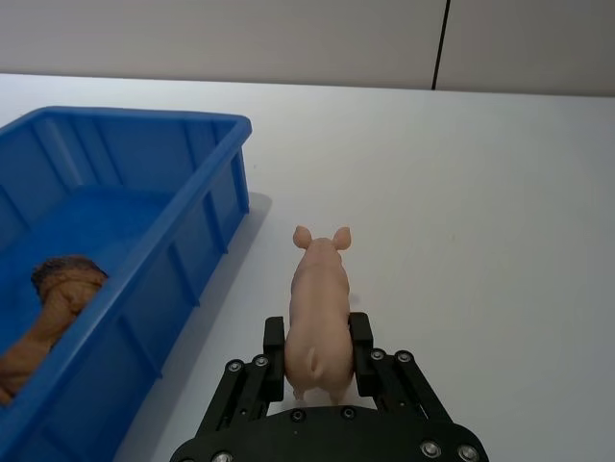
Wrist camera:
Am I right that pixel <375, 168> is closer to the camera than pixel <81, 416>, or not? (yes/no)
No
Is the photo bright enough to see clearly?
Yes, the scene is lit well enough to see the objects clearly.
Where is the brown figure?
The brown figure is in the blue bin on the left.
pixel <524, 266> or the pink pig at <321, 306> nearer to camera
pink pig at <321, 306>
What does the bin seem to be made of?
The bin seems to be made of plastic.
